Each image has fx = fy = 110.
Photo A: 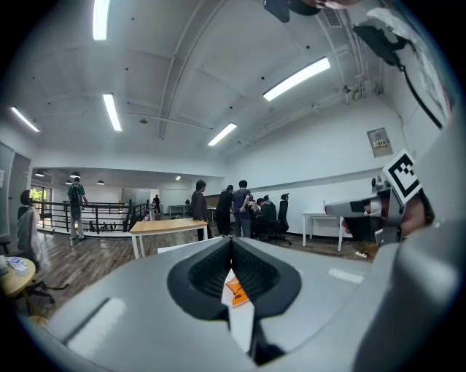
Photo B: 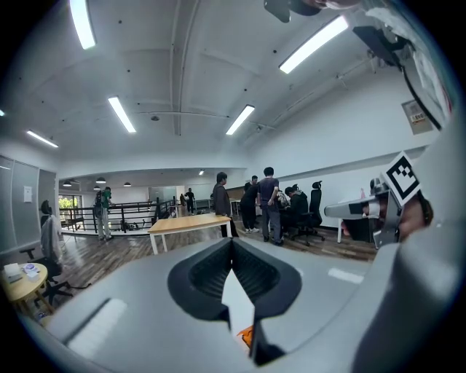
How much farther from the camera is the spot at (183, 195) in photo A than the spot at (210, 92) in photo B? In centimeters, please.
265 cm
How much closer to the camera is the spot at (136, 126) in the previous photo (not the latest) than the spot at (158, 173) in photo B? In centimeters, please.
186 cm
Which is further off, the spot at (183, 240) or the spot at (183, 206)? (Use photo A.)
The spot at (183, 206)
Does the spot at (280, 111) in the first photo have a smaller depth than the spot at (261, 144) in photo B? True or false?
True
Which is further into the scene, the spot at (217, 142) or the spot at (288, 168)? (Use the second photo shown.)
The spot at (217, 142)
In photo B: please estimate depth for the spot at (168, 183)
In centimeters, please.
Around 427 cm
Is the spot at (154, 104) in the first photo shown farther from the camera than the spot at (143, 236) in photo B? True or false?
False
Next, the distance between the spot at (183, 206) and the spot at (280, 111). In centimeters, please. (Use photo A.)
Around 481 cm
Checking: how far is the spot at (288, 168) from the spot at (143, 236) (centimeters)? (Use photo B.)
Around 435 cm
